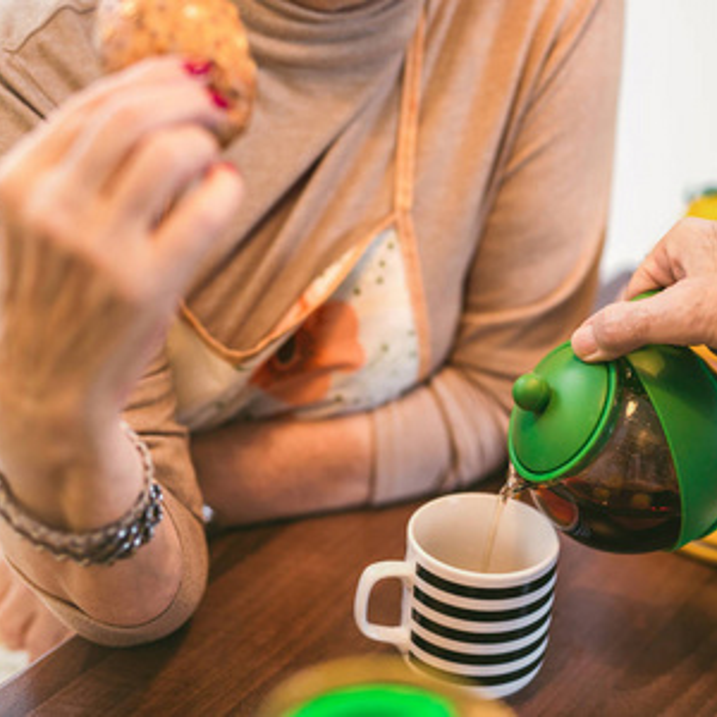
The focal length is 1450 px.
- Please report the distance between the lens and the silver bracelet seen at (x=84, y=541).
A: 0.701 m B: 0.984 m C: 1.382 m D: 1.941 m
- A: 0.701 m
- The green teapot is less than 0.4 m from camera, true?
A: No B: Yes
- A: No
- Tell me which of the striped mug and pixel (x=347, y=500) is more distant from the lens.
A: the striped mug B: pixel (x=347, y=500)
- B: pixel (x=347, y=500)
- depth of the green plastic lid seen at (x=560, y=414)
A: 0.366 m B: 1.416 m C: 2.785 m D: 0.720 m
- D: 0.720 m
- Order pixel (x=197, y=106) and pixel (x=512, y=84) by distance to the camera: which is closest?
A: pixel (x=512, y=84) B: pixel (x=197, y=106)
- B: pixel (x=197, y=106)
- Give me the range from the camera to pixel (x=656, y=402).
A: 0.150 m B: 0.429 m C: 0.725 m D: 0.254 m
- C: 0.725 m
